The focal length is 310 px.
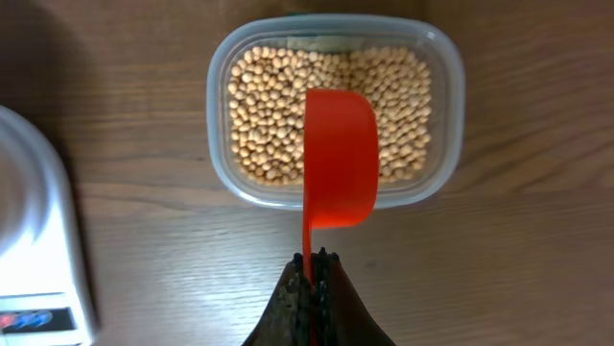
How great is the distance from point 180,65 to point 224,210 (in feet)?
0.409

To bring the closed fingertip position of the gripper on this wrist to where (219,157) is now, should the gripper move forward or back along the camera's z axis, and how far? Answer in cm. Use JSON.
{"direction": "forward", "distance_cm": 9.8}

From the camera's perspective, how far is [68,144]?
0.255 meters

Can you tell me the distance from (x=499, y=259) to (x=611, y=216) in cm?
11.4

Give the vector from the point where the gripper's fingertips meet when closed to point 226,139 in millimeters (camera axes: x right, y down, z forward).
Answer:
(-49, -55, 103)

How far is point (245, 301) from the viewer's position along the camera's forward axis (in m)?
0.286

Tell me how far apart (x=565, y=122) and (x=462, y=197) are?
0.112 meters

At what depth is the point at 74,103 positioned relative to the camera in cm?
25.0

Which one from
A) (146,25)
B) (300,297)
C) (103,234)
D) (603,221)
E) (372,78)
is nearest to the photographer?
(300,297)

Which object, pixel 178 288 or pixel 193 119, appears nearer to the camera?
pixel 193 119

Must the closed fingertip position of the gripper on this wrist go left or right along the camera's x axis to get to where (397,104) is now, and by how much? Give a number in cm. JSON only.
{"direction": "right", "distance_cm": 6.6}

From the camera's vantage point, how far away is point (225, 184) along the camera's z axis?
7.69 inches

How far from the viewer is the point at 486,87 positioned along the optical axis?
0.875ft

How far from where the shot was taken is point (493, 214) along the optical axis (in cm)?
28.6

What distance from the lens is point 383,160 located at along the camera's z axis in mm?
221

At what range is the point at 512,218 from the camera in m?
0.287

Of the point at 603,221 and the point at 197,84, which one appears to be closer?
the point at 197,84

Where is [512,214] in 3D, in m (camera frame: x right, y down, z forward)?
(0.194, 0.040, 0.287)

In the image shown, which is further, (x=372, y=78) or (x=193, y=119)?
(x=193, y=119)

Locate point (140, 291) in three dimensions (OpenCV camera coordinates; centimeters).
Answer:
(-14.7, 10.8, 27.8)

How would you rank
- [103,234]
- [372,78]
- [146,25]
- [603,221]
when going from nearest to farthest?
1. [372,78]
2. [146,25]
3. [103,234]
4. [603,221]

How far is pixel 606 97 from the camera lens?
27.5 centimetres

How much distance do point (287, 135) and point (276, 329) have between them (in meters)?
0.162

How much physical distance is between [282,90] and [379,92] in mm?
69

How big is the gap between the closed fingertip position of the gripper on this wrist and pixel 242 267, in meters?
0.200

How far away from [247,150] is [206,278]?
0.465 feet

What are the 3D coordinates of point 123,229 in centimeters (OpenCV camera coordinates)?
(-15.7, 5.0, 26.8)
